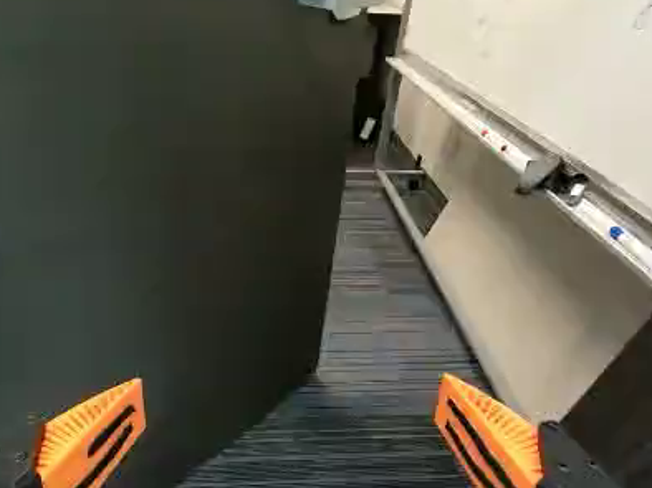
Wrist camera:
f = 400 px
Operator: Along the viewing direction, how far away is pixel [179, 204]? No need to be exact. Answer in a sentence.
Robot: I'd say 60 cm.
Operator: Of the two, the whiteboard at [631, 14] and the door panel at [35, 181], which is closest to the camera? Answer in a sentence.
Robot: The closer one is the door panel.
Operator: checking depth order, pixel [508, 252] or pixel [287, 401] nearer the camera? Answer in a sentence.
Robot: It looks like pixel [287, 401] is nearer.
Operator: How far off is pixel [644, 465] from whoever took this picture? No need to be exact. Tell me briefly.
Robot: 38 cm.
Operator: Tell me the distance from the viewpoint to pixel [528, 336]. No need to be exact. Tell me briefly.
Robot: 122 cm from the camera.
Operator: which one is more distant pixel [570, 300] or pixel [58, 83]
Answer in a sentence.
Robot: That would be pixel [570, 300].
